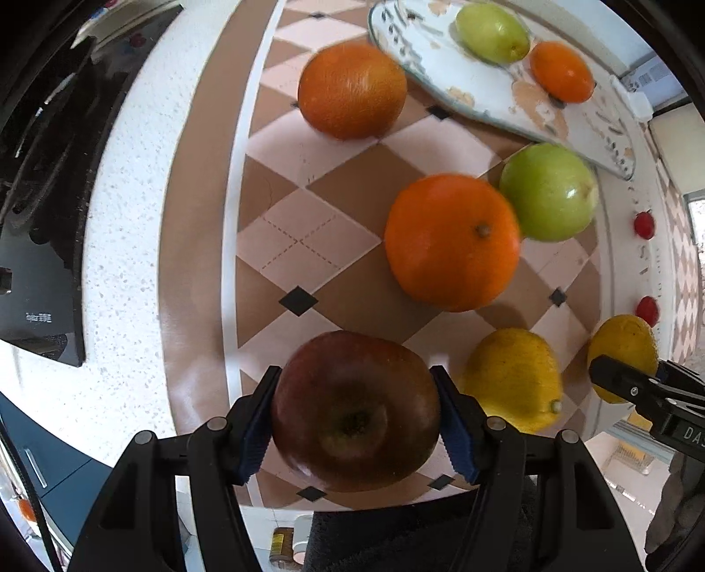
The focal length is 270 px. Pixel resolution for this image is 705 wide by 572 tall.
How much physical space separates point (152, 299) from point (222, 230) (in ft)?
0.199

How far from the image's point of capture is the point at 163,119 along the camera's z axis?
12.3 centimetres

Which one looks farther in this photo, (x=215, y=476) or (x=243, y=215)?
(x=243, y=215)

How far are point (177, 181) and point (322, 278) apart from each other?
0.109 m

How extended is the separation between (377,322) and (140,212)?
0.161 meters

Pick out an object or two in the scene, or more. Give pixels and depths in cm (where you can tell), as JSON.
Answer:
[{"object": "black stove", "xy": [35, 198]}, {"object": "small orange", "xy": [562, 70]}, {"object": "yellow citrus", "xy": [513, 380], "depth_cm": 9.5}, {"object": "checked mat", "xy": [308, 229], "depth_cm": 13.3}, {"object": "green fruit", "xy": [491, 32]}, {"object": "dark red apple", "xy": [355, 412], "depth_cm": 7.5}]

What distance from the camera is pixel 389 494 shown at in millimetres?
139

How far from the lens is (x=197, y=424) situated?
12.8 cm

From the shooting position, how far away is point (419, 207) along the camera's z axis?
0.096 metres

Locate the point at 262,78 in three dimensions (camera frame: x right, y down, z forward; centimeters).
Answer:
(-6.2, -14.8, 12.8)

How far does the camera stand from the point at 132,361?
0.125m

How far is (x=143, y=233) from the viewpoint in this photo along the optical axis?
125 millimetres

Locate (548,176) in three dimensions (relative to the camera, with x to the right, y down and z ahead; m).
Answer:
(0.091, -0.058, 0.093)

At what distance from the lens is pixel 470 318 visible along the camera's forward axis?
14.1cm

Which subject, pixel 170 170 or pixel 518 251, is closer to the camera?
pixel 518 251

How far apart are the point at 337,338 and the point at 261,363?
0.203 feet

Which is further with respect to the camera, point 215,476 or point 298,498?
point 298,498

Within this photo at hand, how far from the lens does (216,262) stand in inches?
5.10
